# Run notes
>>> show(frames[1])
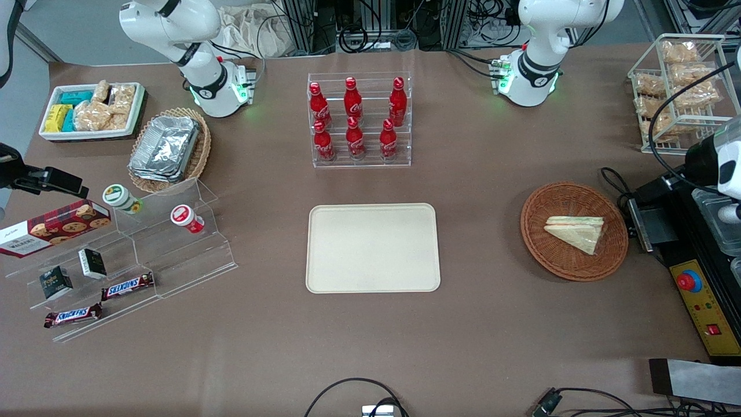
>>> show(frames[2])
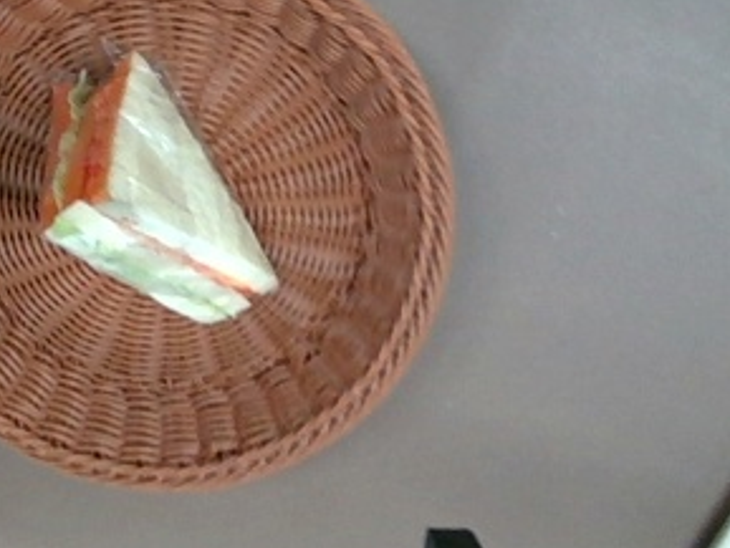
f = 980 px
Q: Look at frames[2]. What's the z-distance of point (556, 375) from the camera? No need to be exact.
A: 585 millimetres.
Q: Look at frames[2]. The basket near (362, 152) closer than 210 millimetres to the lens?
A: No.
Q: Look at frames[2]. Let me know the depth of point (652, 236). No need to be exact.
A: 566 millimetres.
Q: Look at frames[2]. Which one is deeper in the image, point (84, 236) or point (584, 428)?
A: Point (584, 428).
